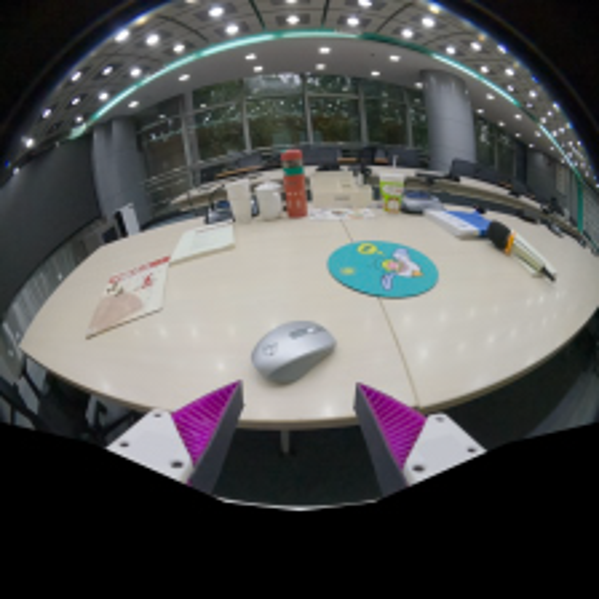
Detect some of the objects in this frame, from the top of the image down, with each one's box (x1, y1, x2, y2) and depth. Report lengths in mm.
1. red bottle: [281, 150, 308, 217]; 633 mm
2. beige storage box: [308, 171, 372, 209]; 792 mm
3. white cup: [225, 179, 251, 225]; 661 mm
4. white cup: [257, 182, 283, 219]; 670 mm
5. white notebook: [171, 222, 235, 265]; 607 mm
6. round teal mouse pad: [329, 241, 439, 297]; 419 mm
7. red and white booklet: [86, 257, 168, 337]; 440 mm
8. silver computer mouse: [251, 321, 337, 385]; 242 mm

